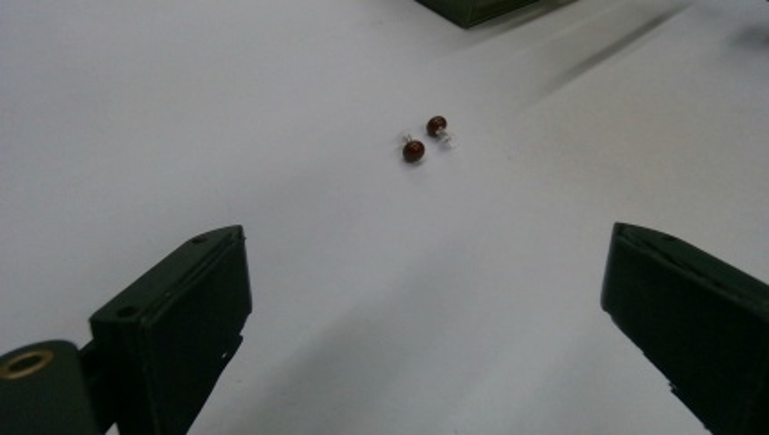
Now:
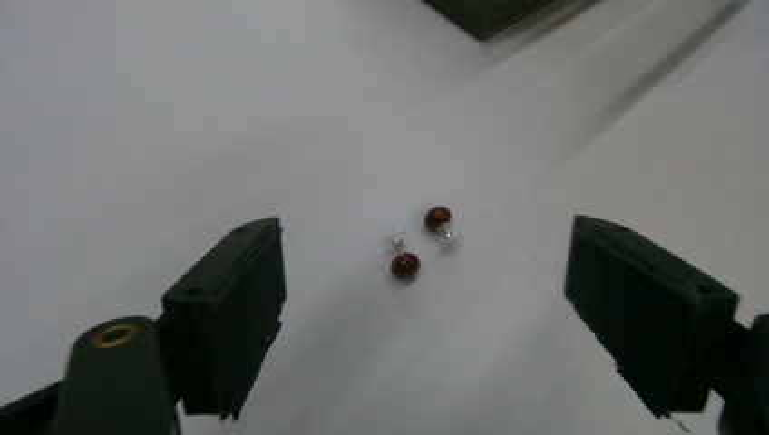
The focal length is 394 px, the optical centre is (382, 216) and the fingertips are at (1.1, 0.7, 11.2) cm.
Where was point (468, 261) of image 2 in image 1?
[462, 156]
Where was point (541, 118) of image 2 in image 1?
[512, 77]
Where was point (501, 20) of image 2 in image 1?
[481, 16]
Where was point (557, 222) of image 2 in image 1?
[527, 138]
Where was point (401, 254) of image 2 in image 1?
[410, 142]
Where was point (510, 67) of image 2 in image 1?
[485, 47]
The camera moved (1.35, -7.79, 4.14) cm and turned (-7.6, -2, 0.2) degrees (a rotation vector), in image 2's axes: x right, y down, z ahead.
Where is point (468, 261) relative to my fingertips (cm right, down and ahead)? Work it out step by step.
Same point in image 1: (462, 156)
Lens distortion: small
With the camera's turn undone = (462, 156) rotated by (7.6, 2, -0.2) degrees = (479, 100)
Shift in y = 100 − 261 = -161 px
Pixels from centre = 100 − 216 = -116 px
Depth = (focal length × move down − pixels from centre × move ahead) / shift = (394 × (-7.79) − (-116) × 4.14) / (-161) = (-3069.26 − (-480.24)) / (-161) = -2589.02 / (-161) = 16.1 cm
Right of the camera = (x − centre x) × depth / focal length = (468 − 382) × 16.1 / 394 = 3.5 cm
Down from the camera = (y − centre y) × depth / focal length = (261 − 216) × 16.1 / 394 = 1.8 cm
Offset = (right, down, depth) − fingertips = (3.5, 1.8, 16.1) − (1.1, 0.7, 11.2) = (2.4, 1.1, 4.9) cm
Between the fingers? no
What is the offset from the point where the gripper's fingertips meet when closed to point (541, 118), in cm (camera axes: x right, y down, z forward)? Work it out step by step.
Same point in image 1: (512, 77)
Lens distortion: small
With the camera's turn undone = (512, 77) rotated by (7.6, 2, -0.2) degrees = (535, 12)
Shift in y = 12 − 118 = -106 px
Pixels from centre = 12 − 216 = -204 px
Depth = (focal length × move down − pixels from centre × move ahead) / shift = (394 × (-7.79) − (-204) × 4.14) / (-106) = (-3069.26 − (-844.56)) / (-106) = -2224.7 / (-106) = 21.0 cm
Right of the camera = (x − centre x) × depth / focal length = (541 − 382) × 21.0 / 394 = 8.5 cm
Down from the camera = (y − centre y) × depth / focal length = (118 − 216) × 21.0 / 394 = -5.2 cm
Offset = (right, down, depth) − fingertips = (8.5, -5.2, 21.0) − (1.1, 0.7, 11.2) = (7.4, -5.9, 9.8) cm
Between the fingers? no
